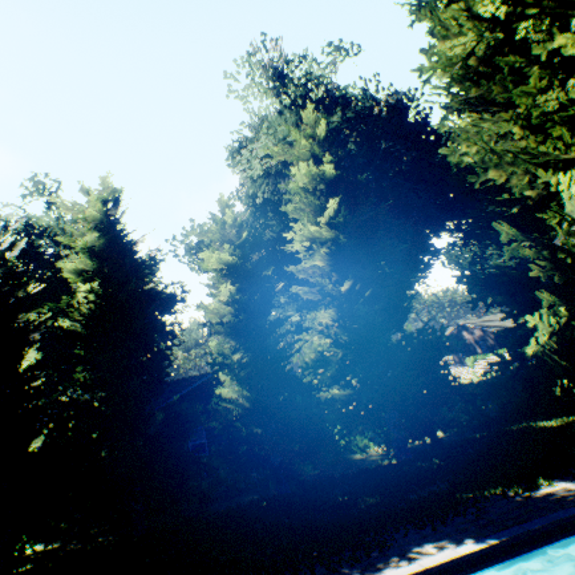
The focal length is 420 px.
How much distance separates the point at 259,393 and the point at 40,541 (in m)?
10.2

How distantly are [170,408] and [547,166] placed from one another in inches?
677

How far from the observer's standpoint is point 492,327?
188 ft

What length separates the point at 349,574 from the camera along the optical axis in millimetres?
9430

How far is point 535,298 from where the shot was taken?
16.2 m

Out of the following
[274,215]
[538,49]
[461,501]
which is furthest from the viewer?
[274,215]

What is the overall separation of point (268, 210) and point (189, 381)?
1320 centimetres

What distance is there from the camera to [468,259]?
180ft

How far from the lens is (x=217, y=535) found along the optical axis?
13.6m

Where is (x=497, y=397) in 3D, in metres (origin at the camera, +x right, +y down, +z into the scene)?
(10.27, 5.33, 22.32)

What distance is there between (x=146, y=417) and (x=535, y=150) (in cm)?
1725

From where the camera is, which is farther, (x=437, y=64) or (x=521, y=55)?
(x=437, y=64)

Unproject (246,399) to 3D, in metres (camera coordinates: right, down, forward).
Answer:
(-1.70, 4.29, 17.00)

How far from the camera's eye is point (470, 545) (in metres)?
9.52

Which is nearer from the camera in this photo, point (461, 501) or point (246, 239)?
point (461, 501)

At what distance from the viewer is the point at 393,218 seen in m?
33.8

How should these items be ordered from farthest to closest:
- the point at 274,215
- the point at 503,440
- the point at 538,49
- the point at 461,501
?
the point at 274,215 → the point at 503,440 → the point at 538,49 → the point at 461,501

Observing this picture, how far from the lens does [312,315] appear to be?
20.6 meters

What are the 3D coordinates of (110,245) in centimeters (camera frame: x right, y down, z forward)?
(-692, -170, 1601)

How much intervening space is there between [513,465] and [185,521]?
11.4 meters

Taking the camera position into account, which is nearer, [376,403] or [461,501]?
[461,501]

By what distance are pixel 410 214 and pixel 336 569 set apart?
2837 centimetres

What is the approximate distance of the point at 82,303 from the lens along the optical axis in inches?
597
